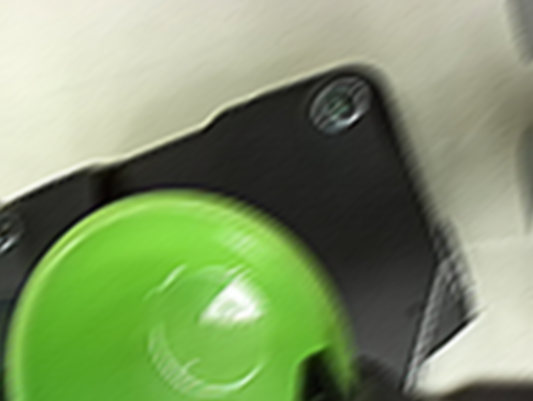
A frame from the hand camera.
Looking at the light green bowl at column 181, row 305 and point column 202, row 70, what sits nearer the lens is the light green bowl at column 181, row 305.
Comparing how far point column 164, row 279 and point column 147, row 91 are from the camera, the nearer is point column 164, row 279.
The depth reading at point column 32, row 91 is 0.943 m.
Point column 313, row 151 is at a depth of 0.437 m.
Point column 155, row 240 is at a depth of 0.163 m.
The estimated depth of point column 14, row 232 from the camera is 0.599 m.
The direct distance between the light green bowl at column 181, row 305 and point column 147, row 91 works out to 0.775 m.
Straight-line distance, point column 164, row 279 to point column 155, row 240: 0.020 m.
